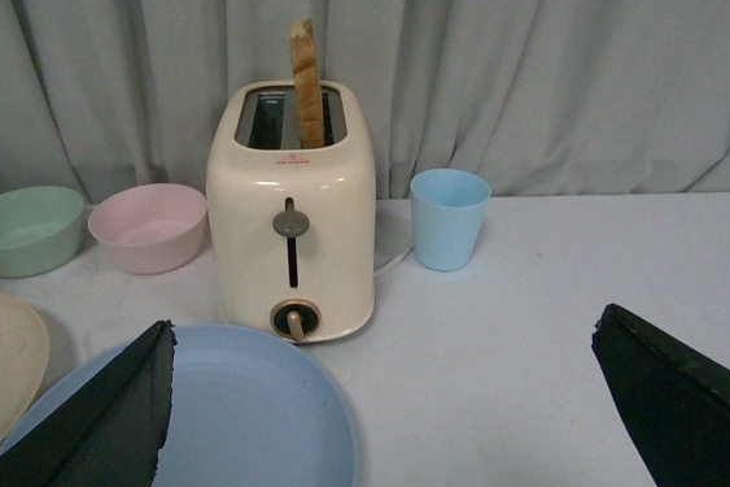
On the horizontal axis of the image, the light blue cup is positioned relative to the gripper on the right.
If the light blue cup were picked up and set down at the light blue plate located at column 262, row 434, it would have traveled across the image to the left.
In this shot, the vertical image direction of the light blue cup with respect to the light blue plate located at column 262, row 434 is up.
